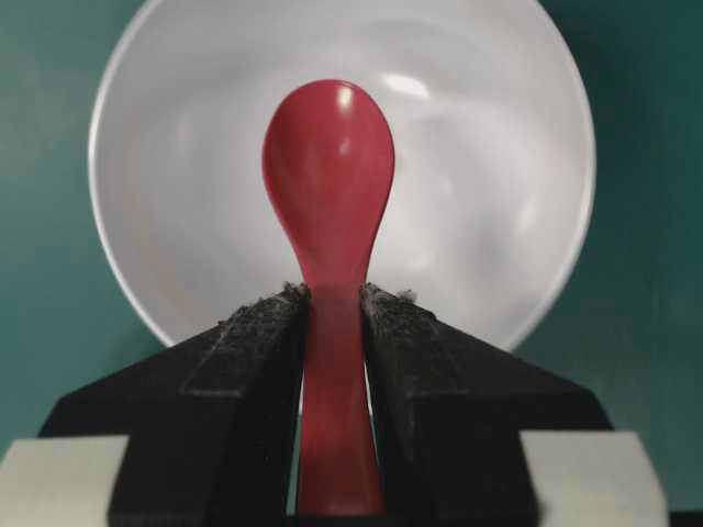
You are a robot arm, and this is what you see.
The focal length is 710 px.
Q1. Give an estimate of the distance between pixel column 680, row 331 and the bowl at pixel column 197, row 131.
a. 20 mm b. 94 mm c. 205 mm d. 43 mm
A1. c. 205 mm

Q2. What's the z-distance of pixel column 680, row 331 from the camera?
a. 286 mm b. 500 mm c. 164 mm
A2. a. 286 mm

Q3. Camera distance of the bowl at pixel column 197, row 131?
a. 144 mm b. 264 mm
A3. b. 264 mm

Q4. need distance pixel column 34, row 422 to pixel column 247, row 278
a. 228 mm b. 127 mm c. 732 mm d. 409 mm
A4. b. 127 mm

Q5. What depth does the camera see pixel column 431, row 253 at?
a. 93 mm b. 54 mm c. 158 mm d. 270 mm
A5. d. 270 mm

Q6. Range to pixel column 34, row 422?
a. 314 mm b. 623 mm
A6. a. 314 mm

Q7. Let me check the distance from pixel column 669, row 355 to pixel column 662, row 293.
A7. 25 mm

